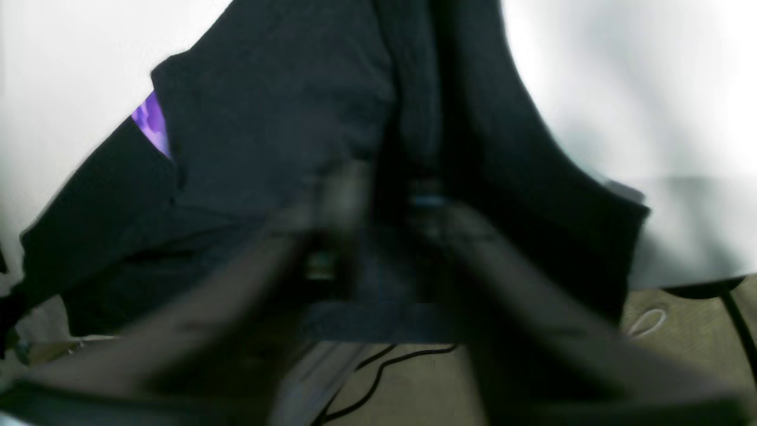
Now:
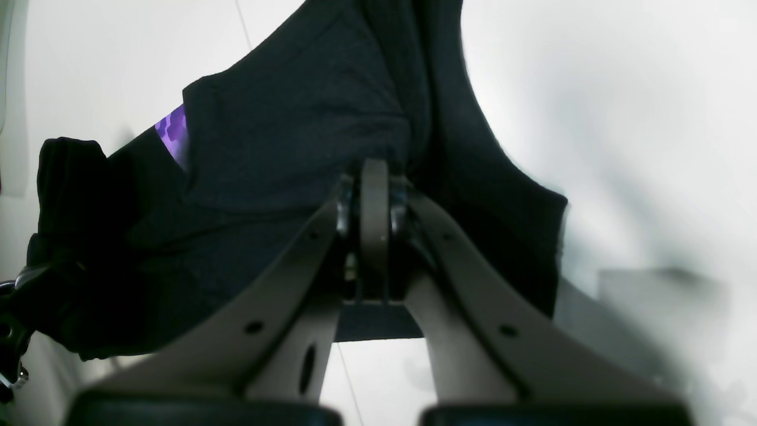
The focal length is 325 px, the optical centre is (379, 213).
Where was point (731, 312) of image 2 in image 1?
out of view
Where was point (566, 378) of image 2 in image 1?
on the gripper
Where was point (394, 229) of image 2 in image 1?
moved
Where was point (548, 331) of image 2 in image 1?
on the gripper
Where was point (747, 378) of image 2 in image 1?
out of view
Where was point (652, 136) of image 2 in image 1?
out of view
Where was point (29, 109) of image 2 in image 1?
out of view
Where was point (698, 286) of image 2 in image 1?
out of view
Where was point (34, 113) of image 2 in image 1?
out of view
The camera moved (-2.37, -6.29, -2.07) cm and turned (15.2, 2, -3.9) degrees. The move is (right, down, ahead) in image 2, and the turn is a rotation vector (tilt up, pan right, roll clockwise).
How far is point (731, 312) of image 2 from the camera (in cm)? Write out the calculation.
In image 1: out of view, so can't triangulate
Depth ≈ 12.7 cm
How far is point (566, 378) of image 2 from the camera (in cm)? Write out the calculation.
In image 1: it moves with the camera, so can't triangulate
Depth ≈ 4.8 cm
